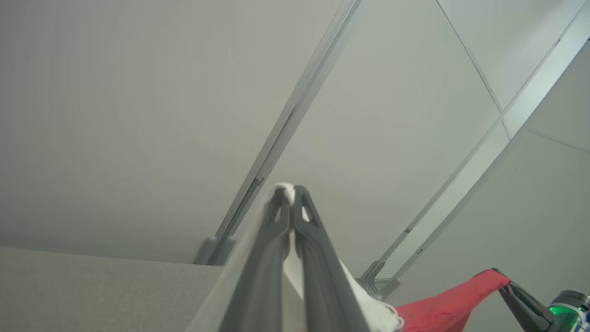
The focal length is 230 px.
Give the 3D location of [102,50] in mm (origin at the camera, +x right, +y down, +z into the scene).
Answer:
(-360, -237, 405)

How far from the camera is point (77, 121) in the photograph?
1.423 feet

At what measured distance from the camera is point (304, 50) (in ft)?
1.822

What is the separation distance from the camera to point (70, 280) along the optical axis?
328 millimetres

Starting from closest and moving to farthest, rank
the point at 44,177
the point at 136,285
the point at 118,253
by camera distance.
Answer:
the point at 136,285 → the point at 44,177 → the point at 118,253

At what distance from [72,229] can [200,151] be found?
0.354 meters

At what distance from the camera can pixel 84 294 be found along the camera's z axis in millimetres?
321

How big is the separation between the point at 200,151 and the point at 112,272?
32.1 centimetres

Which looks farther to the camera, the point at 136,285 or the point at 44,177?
the point at 44,177

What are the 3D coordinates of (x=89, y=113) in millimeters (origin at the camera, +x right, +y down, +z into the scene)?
(-413, -128, 439)

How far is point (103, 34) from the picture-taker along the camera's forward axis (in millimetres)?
395

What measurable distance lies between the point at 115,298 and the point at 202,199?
0.326m

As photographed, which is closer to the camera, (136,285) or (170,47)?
(136,285)

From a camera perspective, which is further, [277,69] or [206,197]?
[206,197]

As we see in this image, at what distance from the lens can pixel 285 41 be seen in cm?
55.3

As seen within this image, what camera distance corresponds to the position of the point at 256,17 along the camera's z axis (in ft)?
1.668

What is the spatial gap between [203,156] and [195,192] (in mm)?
112

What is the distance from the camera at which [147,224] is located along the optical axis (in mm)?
610

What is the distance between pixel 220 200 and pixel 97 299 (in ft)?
1.143

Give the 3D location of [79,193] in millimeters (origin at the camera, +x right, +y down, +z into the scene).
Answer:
(-486, 39, 495)

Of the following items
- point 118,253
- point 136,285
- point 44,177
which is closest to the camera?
point 136,285

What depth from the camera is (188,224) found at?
2.201ft

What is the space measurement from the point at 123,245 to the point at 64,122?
346mm
